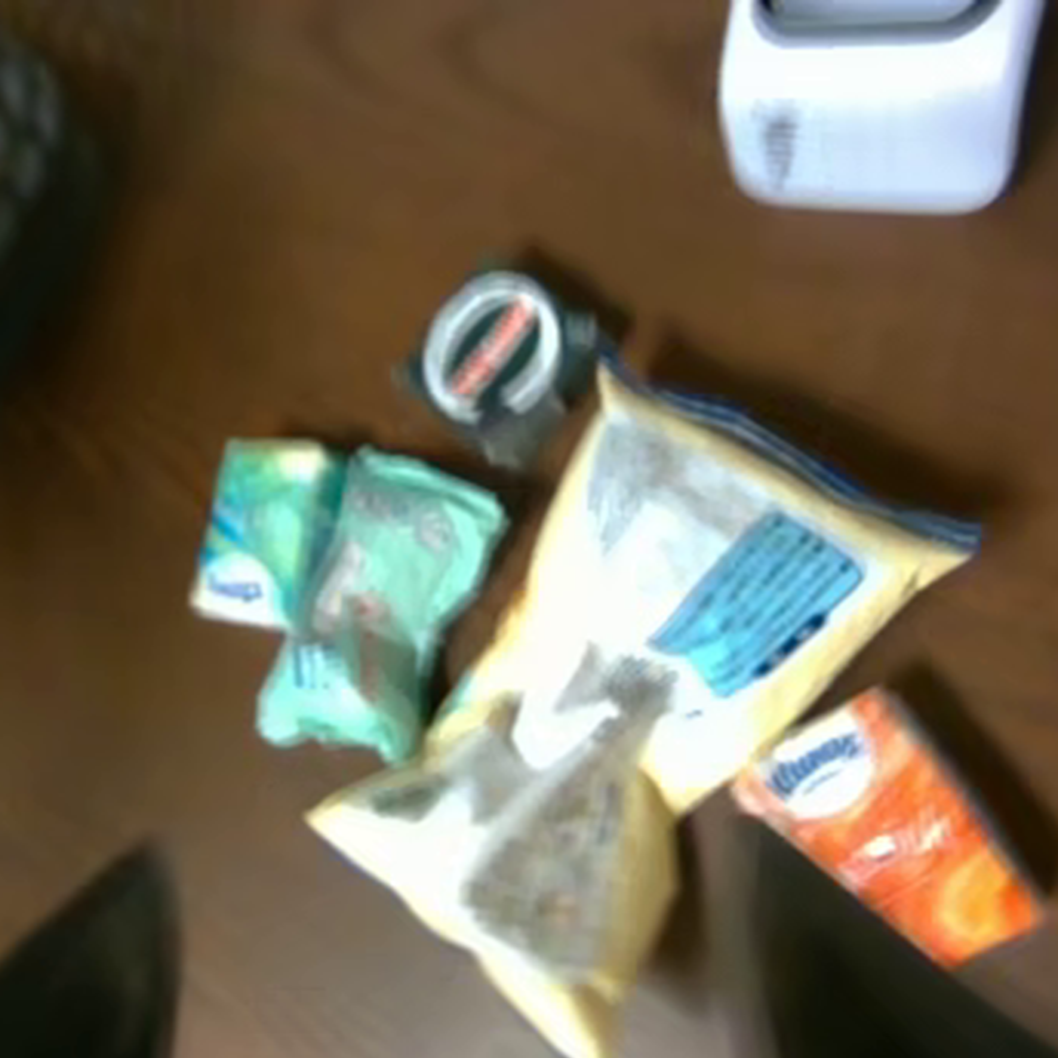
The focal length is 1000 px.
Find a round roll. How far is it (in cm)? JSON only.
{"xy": [487, 339], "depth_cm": 39.1}
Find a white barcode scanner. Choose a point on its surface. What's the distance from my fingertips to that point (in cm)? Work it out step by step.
Where the fingertips would meet: at (428, 916), depth ≈ 9.5 cm
White barcode scanner: at (878, 90), depth ≈ 29.8 cm
Ahead = object depth - fingertip depth = 29.8 - 9.5 = 20.3 cm
Right of the fingertips ≈ 13.5 cm
Down from the fingertips ≈ -17.3 cm
Total distance = √(ahead² + right² + down²) = √(20.3² + 13.5² + (-17.3)²) = 29.9 cm
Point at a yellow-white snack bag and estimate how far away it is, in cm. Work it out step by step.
Pixel: (690, 678)
Edges: (450, 941), (794, 450)
Apparent size = √((794 - 450)² + (941 - 450)²) = 600 px
Actual size ≈ 18.7 cm
Distance = focal length × actual size / apparent size = 1000 × 18.7 / 600 = 31.2 cm
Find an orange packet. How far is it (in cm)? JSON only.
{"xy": [896, 828], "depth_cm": 27.9}
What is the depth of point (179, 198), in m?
0.53
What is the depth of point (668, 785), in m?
0.33
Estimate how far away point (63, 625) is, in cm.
49.8
